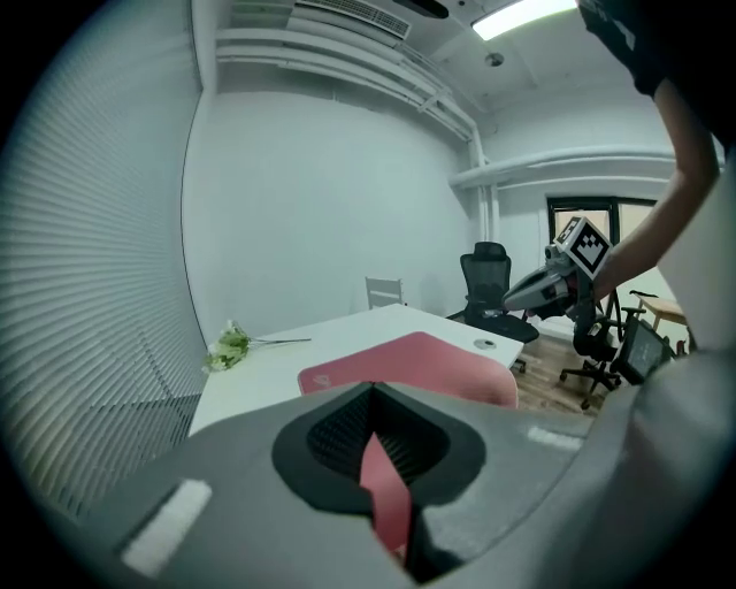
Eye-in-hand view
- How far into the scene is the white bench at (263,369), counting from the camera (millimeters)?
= 374
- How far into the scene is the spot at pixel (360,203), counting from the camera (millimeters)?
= 1418
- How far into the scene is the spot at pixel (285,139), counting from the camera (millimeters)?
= 983
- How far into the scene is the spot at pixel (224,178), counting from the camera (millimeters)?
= 809
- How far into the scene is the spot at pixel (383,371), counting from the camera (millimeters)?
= 365
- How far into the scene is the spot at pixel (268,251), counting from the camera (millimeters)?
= 1075
